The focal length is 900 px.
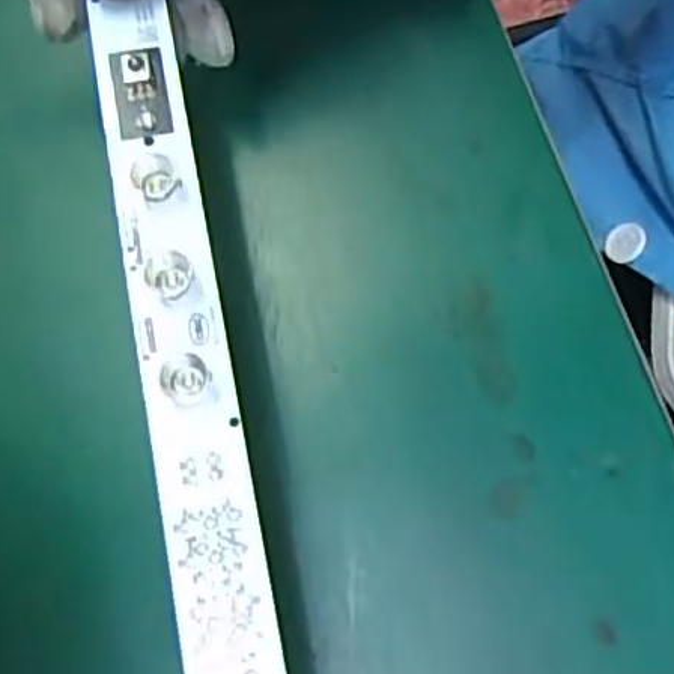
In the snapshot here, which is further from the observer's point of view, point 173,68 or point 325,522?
point 325,522

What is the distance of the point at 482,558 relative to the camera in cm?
28.0

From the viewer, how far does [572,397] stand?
28.5cm

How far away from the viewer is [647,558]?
0.277 metres

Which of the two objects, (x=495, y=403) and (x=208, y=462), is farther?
(x=495, y=403)

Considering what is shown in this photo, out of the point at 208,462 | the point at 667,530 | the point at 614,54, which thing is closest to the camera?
the point at 208,462

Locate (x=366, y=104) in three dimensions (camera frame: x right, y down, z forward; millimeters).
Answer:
(10, -80, 300)

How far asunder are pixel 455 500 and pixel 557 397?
0.146 ft

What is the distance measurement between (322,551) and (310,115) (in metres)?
0.139

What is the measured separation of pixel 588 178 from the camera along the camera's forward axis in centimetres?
43.6

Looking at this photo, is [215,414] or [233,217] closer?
[215,414]

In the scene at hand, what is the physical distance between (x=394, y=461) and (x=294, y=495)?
1.25 inches

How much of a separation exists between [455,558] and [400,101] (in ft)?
0.481

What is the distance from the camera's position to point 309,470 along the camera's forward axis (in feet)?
0.922

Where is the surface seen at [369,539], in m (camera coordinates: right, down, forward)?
(0.010, 0.058, 0.280)

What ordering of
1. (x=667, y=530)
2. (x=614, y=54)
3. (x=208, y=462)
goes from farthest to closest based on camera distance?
(x=614, y=54)
(x=667, y=530)
(x=208, y=462)

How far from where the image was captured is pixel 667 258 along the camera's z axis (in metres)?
0.386

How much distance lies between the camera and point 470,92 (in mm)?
301

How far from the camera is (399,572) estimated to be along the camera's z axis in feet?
0.916

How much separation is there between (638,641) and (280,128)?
192mm

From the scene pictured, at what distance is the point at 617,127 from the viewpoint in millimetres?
420

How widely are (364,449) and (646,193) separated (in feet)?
0.656

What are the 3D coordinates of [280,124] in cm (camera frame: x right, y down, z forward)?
(-1.9, -7.3, 30.2)
